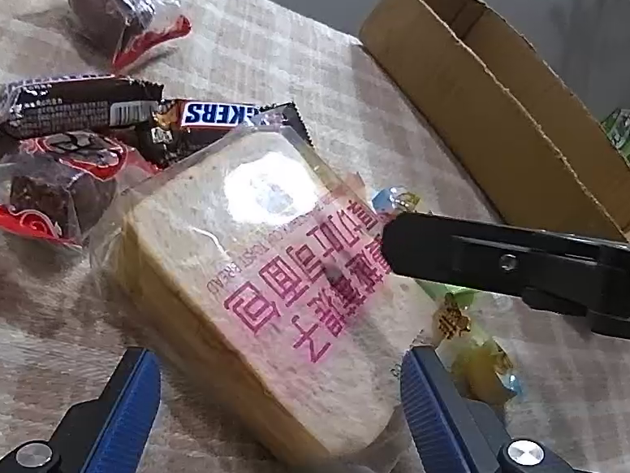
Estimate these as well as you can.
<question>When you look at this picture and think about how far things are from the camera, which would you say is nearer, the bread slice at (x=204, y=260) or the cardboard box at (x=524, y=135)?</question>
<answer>It's the bread slice.</answer>
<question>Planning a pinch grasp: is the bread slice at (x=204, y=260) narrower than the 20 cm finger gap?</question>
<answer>Yes</answer>
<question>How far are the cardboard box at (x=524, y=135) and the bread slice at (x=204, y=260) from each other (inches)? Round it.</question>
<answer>Roughly 9 in in a straight line.</answer>
